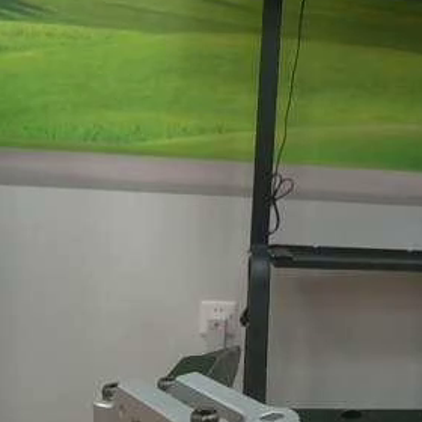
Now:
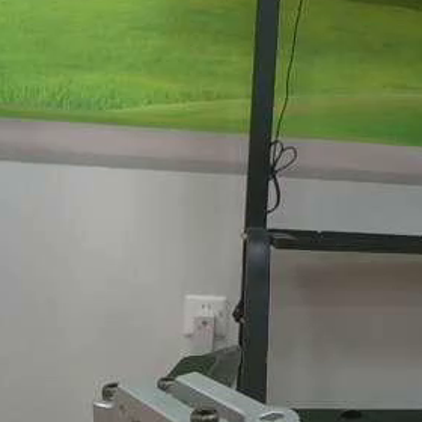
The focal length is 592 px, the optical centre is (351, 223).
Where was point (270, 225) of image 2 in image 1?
[272, 242]
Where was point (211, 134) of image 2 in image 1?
[222, 162]
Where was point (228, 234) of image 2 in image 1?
[237, 248]
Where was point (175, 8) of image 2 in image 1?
[191, 54]
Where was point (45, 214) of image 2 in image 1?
[82, 232]
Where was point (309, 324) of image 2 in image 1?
[307, 326]
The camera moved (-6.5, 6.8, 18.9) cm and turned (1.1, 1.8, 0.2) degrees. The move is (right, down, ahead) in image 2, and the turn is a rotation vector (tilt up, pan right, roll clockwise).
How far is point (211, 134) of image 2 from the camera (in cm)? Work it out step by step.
In image 1: (222, 162)
Lens distortion: small
With the camera's turn undone = (222, 162) rotated by (-1.1, -1.8, -0.2) degrees = (202, 174)
Parallax in y = 174 - 134 = 40 px
Pixels from centre = 174 - 223 = -49 px
Depth = (focal length * move down - pixels from centre * move ahead) / parallax = (592 * 6.8 - (-49) * 18.9) / 40 = (4025.6 - (-926.1)) / 40 = 4951.7 / 40 = 123.8 cm
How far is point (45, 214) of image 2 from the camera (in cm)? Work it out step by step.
In image 1: (82, 232)
Lens distortion: small
With the camera's turn undone = (82, 232) rotated by (-1.1, -1.8, -0.2) degrees = (59, 245)
Parallax in y = 245 - 214 = 31 px
Pixels from centre = 245 - 223 = 22 px
Depth = (focal length * move down - pixels from centre * move ahead) / parallax = (592 * 6.8 - 22 * 18.9) / 31 = (4025.6 - 415.8) / 31 = 3609.8 / 31 = 116.4 cm
